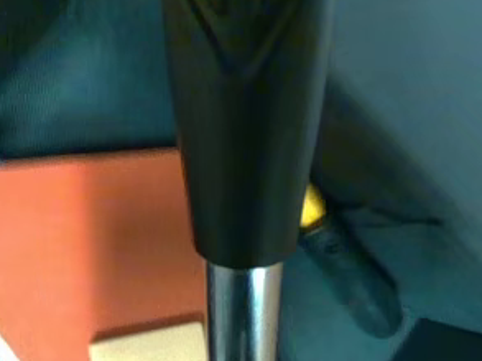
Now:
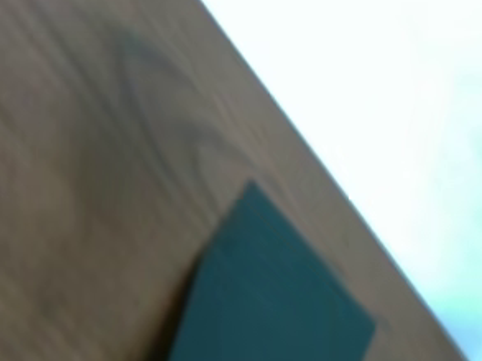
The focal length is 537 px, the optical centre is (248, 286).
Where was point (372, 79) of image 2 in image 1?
out of view
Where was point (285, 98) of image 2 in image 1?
out of view
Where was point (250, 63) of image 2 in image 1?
out of view
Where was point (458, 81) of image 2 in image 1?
out of view
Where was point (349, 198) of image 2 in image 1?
out of view
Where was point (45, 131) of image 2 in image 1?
out of view
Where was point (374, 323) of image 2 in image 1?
out of view
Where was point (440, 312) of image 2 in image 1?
out of view
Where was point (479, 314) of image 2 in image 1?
out of view
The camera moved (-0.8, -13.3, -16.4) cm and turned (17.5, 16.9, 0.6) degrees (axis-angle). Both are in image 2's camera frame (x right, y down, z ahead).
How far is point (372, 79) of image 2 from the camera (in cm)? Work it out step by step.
Match in image 1: out of view, so can't triangulate
Depth by eye ≈ 42.3 cm
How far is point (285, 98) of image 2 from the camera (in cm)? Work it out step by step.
Match in image 1: out of view, so can't triangulate
Depth by eye ≈ 47.9 cm
